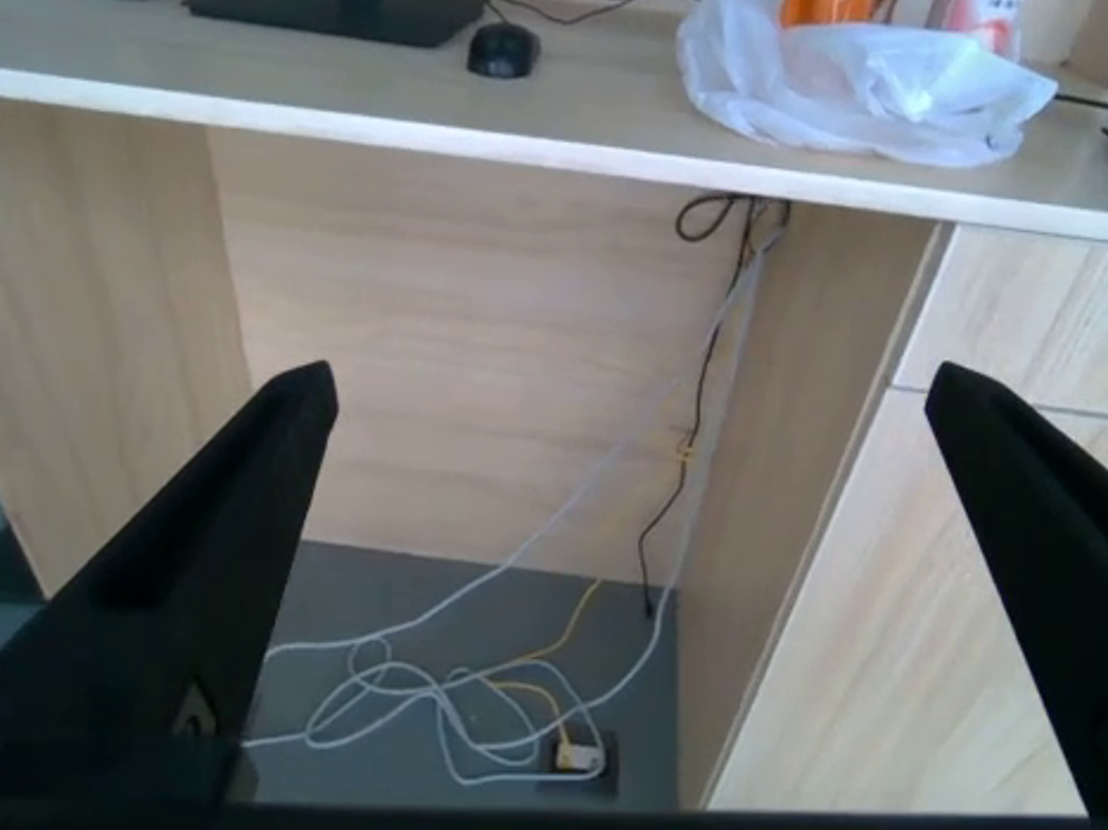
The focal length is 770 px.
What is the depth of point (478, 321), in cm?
103.9
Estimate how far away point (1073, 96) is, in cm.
72.0
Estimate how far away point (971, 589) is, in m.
0.700
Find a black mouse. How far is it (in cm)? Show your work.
Location: (504, 46)
Edges: (470, 49), (539, 49)
Span in the image = 539 - 470 = 69 px
Actual span ≈ 5.2 cm
Depth = focal length × actual span / span in the image = 770 × 5.2 / 69 = 58.0 cm
